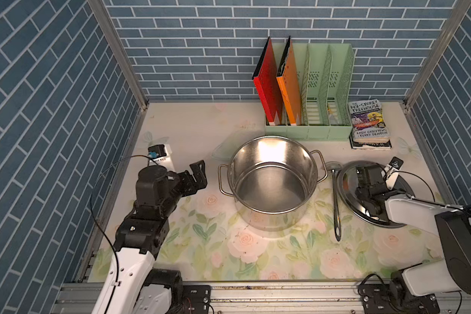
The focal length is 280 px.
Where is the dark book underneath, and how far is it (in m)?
(387, 144), 1.067 m
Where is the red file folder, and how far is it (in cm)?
(265, 76), 90.2 cm
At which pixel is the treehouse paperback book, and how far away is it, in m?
(369, 126), 1.087 m
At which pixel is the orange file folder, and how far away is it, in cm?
(286, 75), 90.5 cm
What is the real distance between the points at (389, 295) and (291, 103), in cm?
61.7
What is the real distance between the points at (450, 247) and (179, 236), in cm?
71.1
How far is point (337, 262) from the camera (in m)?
0.820
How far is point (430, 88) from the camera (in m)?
1.129
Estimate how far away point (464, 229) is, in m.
0.468
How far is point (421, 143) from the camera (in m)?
1.150
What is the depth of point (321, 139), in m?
1.085
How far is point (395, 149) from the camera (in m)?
1.075
